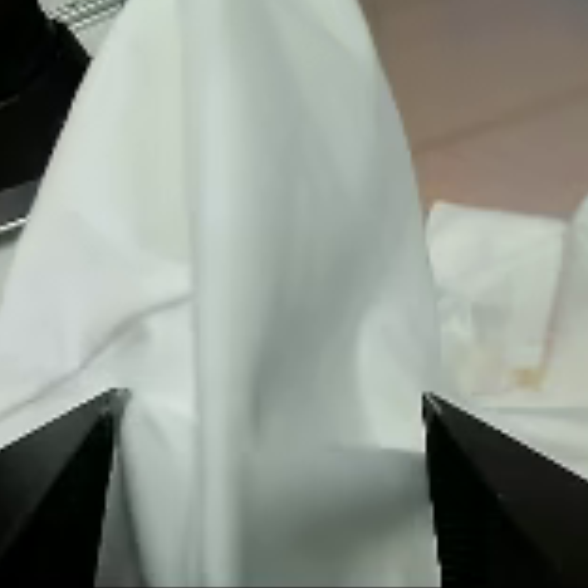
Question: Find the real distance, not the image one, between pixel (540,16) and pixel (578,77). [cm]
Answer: approximately 7.5 cm

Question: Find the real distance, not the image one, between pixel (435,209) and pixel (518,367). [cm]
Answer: approximately 13.2 cm

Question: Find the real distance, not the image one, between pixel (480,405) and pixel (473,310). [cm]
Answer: approximately 6.6 cm

